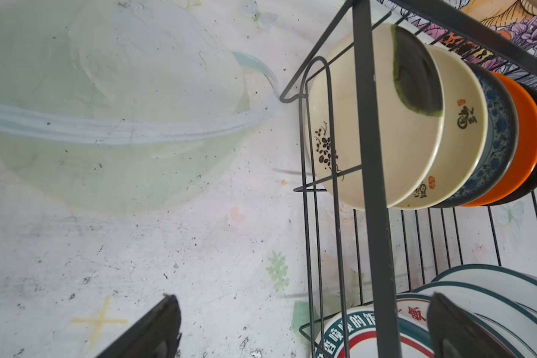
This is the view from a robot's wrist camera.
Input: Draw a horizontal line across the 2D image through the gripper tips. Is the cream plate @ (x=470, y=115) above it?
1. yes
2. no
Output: 1.
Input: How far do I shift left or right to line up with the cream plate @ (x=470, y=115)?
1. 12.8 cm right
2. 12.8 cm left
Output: 1.
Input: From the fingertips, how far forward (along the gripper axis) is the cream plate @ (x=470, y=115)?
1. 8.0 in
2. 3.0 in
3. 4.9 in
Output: 3.
